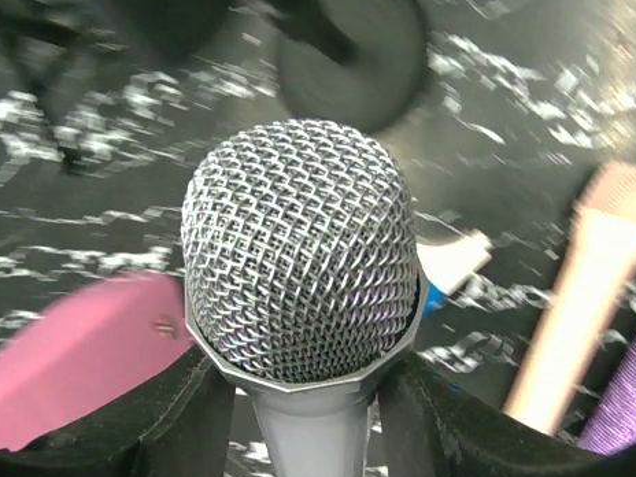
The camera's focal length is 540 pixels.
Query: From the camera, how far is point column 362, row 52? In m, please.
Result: 0.376
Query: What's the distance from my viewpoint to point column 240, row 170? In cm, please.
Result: 8.6
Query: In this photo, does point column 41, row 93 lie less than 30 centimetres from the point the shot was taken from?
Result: No
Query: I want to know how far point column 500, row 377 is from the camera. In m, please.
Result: 0.379
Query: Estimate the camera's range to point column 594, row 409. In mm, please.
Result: 364
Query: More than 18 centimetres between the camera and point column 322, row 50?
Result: Yes
